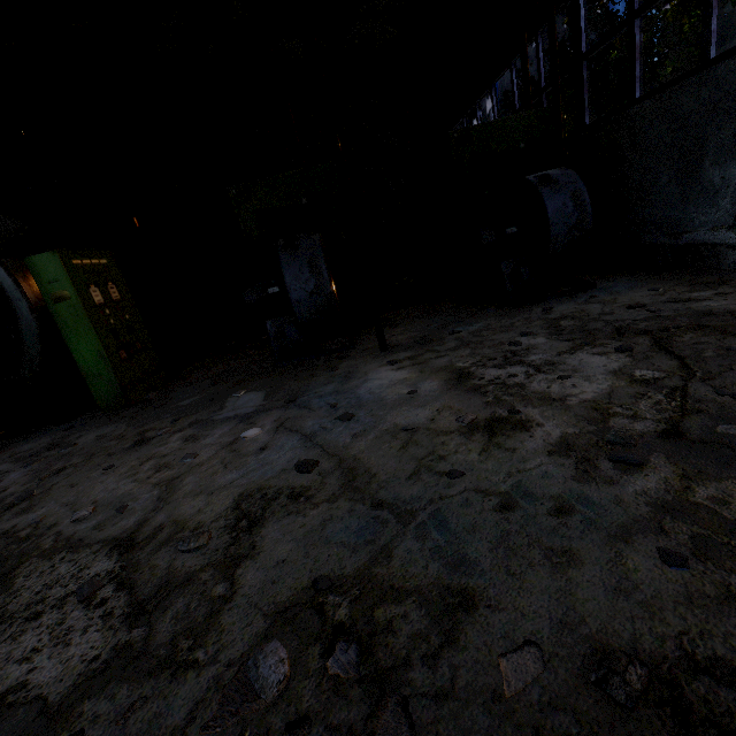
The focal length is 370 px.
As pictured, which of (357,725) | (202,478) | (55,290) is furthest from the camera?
(55,290)

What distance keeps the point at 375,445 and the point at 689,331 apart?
3.24 m

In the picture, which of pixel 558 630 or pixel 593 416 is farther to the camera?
pixel 593 416

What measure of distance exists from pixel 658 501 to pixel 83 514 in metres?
3.89

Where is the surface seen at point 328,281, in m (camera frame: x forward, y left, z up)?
(5.48, 0.59, 1.29)

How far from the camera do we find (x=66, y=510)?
313cm

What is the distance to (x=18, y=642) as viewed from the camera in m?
1.90

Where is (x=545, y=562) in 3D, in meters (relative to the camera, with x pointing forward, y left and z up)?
(1.62, -0.78, -0.86)

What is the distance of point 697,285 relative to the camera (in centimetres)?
482

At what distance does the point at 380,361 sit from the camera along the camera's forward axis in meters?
4.99

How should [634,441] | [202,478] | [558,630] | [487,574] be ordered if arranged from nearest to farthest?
1. [558,630]
2. [487,574]
3. [634,441]
4. [202,478]

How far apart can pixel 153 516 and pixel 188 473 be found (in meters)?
0.55

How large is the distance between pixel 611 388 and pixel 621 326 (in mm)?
1642

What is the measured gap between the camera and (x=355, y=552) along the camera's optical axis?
1934 mm

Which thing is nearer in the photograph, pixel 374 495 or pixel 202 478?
pixel 374 495

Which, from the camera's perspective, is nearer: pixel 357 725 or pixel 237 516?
pixel 357 725

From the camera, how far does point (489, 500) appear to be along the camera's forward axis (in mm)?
2057

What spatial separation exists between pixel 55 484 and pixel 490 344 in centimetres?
495

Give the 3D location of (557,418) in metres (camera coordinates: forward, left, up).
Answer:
(2.68, -1.38, -0.36)

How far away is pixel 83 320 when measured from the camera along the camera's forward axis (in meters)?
5.41

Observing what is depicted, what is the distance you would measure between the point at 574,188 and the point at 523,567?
5.72 m

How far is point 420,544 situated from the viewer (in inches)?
74.1

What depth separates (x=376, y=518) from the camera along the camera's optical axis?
214 cm
